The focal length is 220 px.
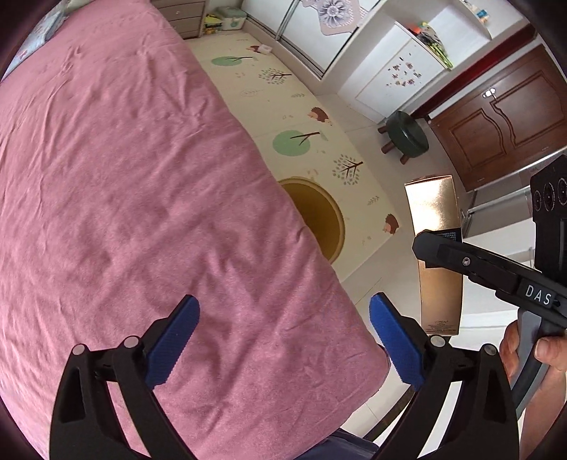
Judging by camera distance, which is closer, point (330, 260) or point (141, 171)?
point (141, 171)

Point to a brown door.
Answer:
(507, 117)

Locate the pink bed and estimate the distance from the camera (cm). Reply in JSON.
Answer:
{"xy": [123, 176], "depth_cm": 24.1}

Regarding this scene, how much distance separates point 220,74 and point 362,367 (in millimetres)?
1424

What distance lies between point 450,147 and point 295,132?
78.37 inches

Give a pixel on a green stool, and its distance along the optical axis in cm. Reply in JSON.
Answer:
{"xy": [406, 136], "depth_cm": 109.6}

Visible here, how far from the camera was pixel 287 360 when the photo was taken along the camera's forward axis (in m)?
0.252

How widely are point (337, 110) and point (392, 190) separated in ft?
2.067

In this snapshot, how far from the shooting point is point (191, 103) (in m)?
0.308

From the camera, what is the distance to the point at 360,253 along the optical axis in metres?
1.001

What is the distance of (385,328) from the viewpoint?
0.094m

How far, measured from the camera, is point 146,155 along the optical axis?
0.260 meters

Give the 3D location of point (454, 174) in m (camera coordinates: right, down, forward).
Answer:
(1.871, -0.688, 1.784)

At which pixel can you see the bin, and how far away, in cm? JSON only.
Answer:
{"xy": [328, 211], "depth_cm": 69.7}

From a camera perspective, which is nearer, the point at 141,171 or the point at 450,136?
the point at 141,171

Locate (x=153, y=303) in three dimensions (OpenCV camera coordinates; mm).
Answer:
(-158, 81, 220)

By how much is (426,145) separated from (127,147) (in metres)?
1.571

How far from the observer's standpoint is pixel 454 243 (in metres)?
0.107

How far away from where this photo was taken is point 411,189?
0.120 m

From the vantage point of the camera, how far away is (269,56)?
116.0 centimetres

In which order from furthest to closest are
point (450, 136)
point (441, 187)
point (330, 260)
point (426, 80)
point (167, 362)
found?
point (450, 136)
point (426, 80)
point (330, 260)
point (441, 187)
point (167, 362)
